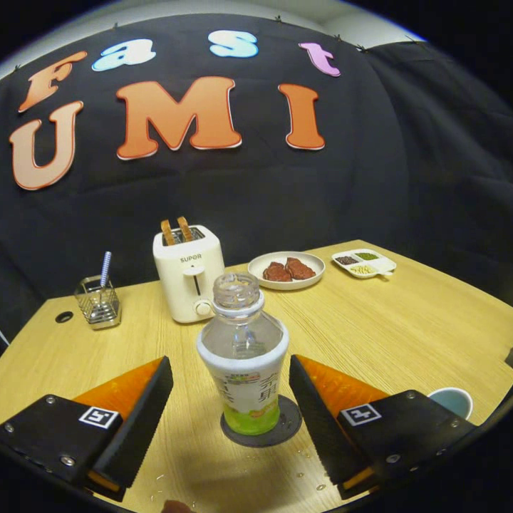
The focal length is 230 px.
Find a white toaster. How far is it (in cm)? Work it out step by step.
Pixel: (188, 258)
Edges: (160, 281), (223, 265)
Size in pixels = sqrt((223 - 160)^2 + (281 - 265)^2) = 65 px
Real size ≈ 11.5 cm
Distance = focal length * real size / size in pixels = 230 * 11.5 / 65 = 40.7 cm
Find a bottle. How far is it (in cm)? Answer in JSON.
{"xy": [242, 340], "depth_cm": 13.1}
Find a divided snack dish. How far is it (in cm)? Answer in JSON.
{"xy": [363, 262], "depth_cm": 59.5}
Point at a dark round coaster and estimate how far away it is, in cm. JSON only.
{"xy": [286, 428], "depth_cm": 19.7}
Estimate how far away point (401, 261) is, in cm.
61.2
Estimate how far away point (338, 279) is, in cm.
54.3
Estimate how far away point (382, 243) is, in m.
0.940
